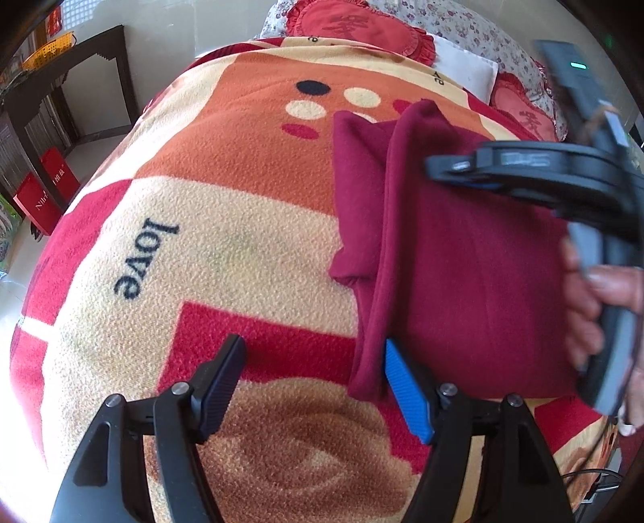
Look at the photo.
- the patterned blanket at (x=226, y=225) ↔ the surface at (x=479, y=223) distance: 17.0 centimeters
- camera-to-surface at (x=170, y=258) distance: 12.6 centimeters
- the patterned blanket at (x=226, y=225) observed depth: 14.2 centimeters
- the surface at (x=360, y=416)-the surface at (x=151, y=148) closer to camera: the surface at (x=360, y=416)
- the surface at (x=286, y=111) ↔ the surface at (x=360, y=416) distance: 25.1 centimeters
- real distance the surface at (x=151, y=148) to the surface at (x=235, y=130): 8.5 centimeters
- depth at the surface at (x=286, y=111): 19.7 centimeters
